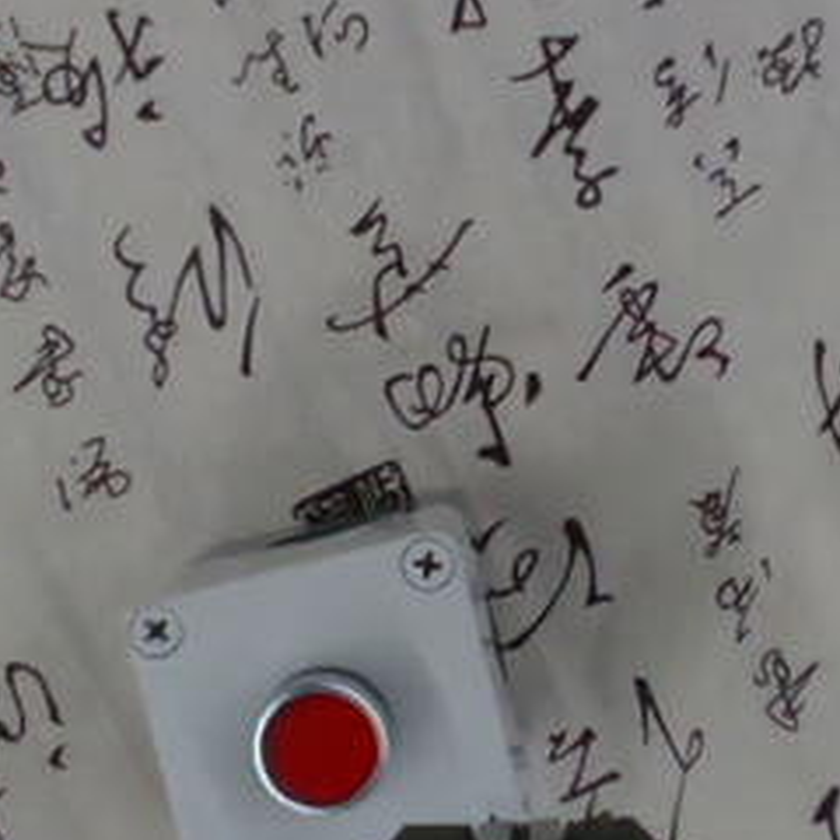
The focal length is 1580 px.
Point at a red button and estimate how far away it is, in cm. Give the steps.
Pixel: (320, 750)
Endpoints: (257, 750), (379, 750)
Apparent size = 379 - 257 = 122 px
True size ≈ 2.5 cm
Depth = focal length · true size / apparent size = 1580 · 2.5 / 122 = 32.4 cm
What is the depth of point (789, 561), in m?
0.416
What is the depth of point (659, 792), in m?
0.421
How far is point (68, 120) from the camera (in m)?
0.406
